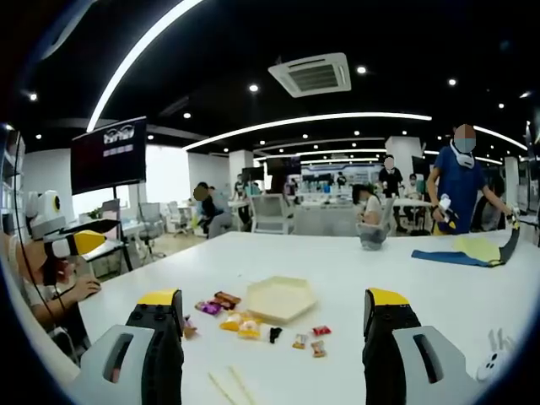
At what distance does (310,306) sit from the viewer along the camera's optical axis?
43.6cm

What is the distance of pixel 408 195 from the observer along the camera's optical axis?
317.0 cm

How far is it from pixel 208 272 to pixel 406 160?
18.978ft

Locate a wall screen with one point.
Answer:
(108, 154)

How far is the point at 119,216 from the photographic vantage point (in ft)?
2.309

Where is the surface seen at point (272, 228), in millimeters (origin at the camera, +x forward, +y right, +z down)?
(2257, -15, 245)

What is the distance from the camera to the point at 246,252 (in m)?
0.900

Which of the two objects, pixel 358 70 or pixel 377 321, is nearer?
pixel 377 321

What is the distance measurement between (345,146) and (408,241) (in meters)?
5.523

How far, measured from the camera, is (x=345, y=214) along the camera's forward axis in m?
1.196

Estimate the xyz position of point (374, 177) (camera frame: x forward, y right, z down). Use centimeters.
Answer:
(502.4, 323.4, -100.4)

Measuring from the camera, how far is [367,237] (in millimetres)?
787

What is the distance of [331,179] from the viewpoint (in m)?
5.627

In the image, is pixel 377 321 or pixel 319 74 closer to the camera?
pixel 377 321

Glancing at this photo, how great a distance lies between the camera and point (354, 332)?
0.308 meters

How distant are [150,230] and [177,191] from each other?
302.1 centimetres

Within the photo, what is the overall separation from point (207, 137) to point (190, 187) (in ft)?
5.639
